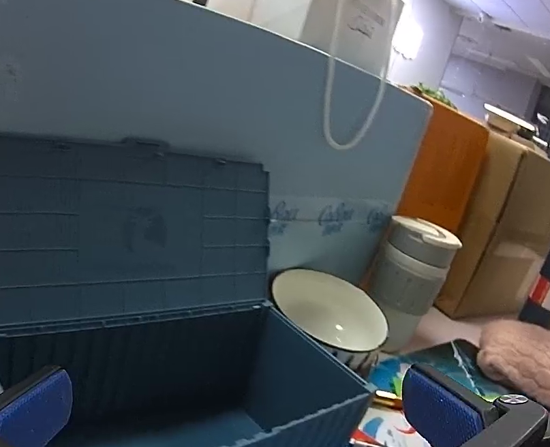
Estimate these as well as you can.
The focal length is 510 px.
Between the spot at column 133, row 324 and the spot at column 505, row 343, the object deeper in the scene is the spot at column 505, row 343.
Relative to the camera, the spot at column 200, row 428 sits at a depth of 347 mm.
Measured from the camera, the spot at column 174, row 229 is 313 mm away.
distance from the spot at column 174, row 229 to the spot at column 495, row 53 is roughly 6133 mm
Measured from the camera, the spot at column 495, row 53 is 5431 mm away.
The camera depth at the spot at column 42, row 41 is 226 mm.
The distance separating the spot at column 133, row 324 and the spot at column 200, row 428 is roughly 111 mm.
